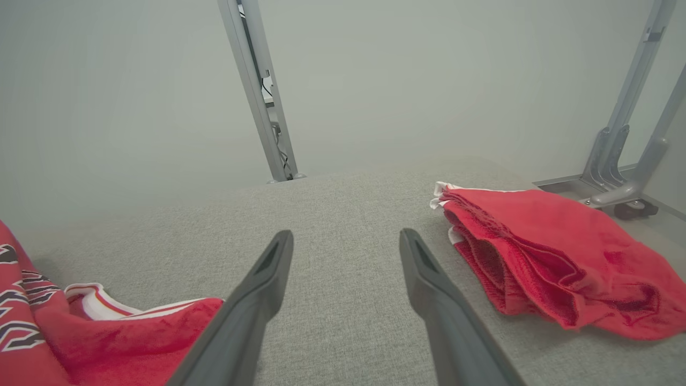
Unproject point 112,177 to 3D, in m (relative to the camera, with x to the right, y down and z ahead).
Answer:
(-0.586, -0.097, 0.662)

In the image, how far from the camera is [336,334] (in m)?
0.191

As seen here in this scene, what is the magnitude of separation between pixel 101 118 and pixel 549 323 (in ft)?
2.816

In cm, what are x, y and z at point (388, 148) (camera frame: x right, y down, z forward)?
(12.8, -18.6, 73.6)

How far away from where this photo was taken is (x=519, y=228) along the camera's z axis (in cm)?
18.5

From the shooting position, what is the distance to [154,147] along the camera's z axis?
63.9cm

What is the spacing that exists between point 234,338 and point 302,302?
0.527 ft

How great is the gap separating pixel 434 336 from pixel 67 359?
237 millimetres

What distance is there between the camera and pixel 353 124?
0.688 metres

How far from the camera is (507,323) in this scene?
185 millimetres

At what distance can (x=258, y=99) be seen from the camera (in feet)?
2.053

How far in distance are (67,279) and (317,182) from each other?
31.7 centimetres

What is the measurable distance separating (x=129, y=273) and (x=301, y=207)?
19.7cm

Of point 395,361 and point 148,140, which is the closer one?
point 395,361

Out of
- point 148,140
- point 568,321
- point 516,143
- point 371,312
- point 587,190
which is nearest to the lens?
point 568,321

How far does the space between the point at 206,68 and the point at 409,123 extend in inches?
19.74

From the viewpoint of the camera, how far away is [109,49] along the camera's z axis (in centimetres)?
52.0

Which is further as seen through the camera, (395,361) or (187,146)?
(187,146)

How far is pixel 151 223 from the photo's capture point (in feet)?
1.179

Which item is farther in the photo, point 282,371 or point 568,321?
point 282,371

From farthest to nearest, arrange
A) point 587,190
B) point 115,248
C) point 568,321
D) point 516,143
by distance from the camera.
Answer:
1. point 587,190
2. point 516,143
3. point 115,248
4. point 568,321

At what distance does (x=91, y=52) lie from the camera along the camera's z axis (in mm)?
517

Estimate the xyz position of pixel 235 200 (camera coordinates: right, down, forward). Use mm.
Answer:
(-160, -22, 395)
